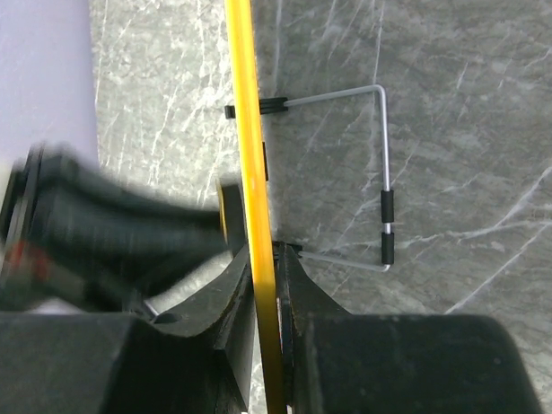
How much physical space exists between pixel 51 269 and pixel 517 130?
0.274 m

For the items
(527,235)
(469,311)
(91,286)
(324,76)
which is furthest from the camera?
(324,76)

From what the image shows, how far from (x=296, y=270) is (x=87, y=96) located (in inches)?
28.76

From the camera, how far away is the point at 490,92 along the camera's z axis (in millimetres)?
222

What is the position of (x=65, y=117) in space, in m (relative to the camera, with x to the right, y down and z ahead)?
(-0.405, -0.173, 0.681)

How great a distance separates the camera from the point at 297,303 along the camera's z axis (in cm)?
8.4

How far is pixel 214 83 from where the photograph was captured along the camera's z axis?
414mm

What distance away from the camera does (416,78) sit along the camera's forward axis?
0.252 metres

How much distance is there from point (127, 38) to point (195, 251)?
0.460m

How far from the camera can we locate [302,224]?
1.181 ft

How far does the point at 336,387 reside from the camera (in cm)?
3.2

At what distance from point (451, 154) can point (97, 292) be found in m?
0.243

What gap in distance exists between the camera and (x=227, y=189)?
21.7cm

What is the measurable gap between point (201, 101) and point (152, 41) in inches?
5.39

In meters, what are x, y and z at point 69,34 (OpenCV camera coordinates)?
(-0.370, -0.309, 0.633)

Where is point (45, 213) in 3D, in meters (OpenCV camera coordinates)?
(-0.110, 0.003, 0.169)

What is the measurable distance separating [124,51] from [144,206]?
450 mm

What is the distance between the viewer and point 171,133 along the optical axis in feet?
1.647

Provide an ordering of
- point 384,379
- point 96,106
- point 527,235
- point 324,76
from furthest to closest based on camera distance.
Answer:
point 96,106 → point 324,76 → point 527,235 → point 384,379

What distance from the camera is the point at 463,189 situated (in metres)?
0.244

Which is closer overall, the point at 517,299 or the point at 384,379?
the point at 384,379

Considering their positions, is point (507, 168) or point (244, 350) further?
point (507, 168)

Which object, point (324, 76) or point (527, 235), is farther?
point (324, 76)
